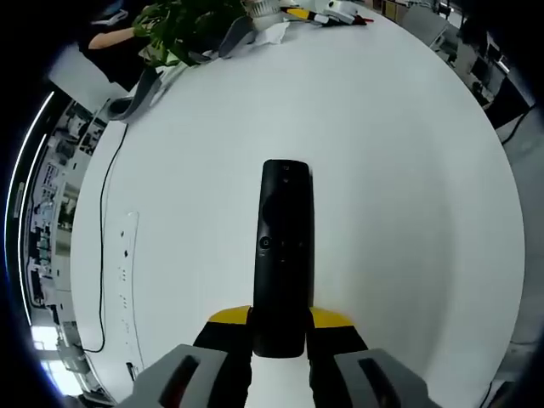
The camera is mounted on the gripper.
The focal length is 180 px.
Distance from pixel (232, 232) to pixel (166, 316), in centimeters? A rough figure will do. I'd say 13 cm.
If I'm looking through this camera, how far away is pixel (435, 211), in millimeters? Close to 114 mm.
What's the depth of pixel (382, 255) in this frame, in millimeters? Pixel (382, 255) sits about 119 mm away.
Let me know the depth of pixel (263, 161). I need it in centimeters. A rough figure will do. The camera is 16 cm from pixel (263, 161).
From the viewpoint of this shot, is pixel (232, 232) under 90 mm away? No
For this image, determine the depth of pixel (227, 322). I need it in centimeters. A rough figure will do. Around 8 cm.
